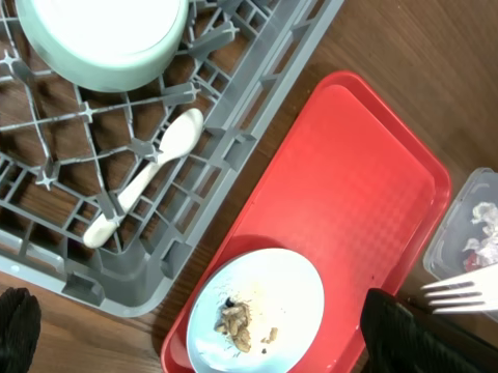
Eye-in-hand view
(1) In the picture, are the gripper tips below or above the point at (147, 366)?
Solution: The gripper tips appear above the point at (147, 366) in the picture.
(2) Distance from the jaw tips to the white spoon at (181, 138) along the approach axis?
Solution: The white spoon at (181, 138): 8.5 inches.
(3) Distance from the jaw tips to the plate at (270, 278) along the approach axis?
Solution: The plate at (270, 278): 9.6 inches.
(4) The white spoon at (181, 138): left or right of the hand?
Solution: I'm going with left.
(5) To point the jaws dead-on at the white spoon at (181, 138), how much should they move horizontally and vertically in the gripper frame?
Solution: You'd move 0.7 inches to the left and 0.8 inches down.
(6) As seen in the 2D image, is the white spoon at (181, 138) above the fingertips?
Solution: Yes.
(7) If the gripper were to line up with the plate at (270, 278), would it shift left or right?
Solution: The plate at (270, 278)? right.
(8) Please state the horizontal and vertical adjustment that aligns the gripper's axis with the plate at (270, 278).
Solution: The sideways and vertical offset from the gripper's axis to the plate at (270, 278) is 3.3 inches to the right and 8.0 inches down.
